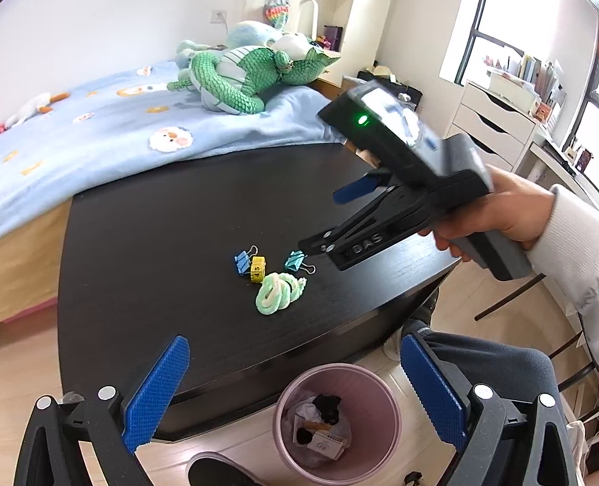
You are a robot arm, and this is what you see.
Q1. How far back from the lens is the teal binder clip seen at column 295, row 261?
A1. 30.2 cm

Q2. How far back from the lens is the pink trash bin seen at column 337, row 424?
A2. 47.5 cm

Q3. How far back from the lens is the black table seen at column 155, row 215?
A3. 32.9 cm

